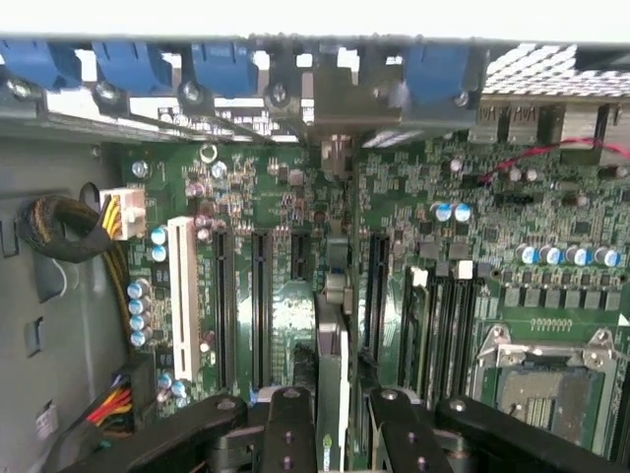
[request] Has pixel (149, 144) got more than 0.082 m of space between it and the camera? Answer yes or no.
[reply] Yes.
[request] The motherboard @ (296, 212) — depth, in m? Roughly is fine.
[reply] 0.20
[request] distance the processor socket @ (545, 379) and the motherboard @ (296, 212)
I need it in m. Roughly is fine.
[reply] 0.16
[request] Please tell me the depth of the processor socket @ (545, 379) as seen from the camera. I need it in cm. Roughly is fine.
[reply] 21
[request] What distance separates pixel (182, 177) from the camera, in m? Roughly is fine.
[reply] 0.20
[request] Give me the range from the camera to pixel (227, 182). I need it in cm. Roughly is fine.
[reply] 20
